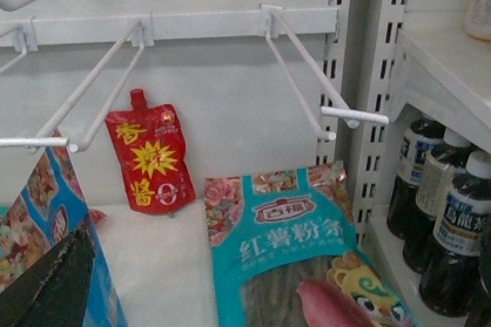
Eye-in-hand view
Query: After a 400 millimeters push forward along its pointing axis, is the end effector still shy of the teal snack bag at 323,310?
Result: No
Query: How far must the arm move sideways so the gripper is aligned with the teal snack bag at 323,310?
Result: Right 7 centimeters
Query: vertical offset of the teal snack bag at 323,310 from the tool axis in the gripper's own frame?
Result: Down 29 centimeters
